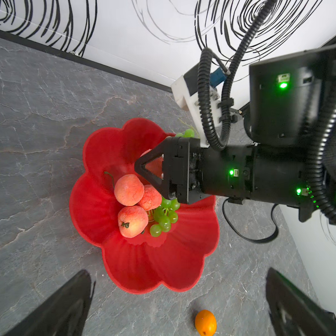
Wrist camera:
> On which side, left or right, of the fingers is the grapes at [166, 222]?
left
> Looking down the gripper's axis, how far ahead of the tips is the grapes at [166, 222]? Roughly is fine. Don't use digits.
seventeen centimetres
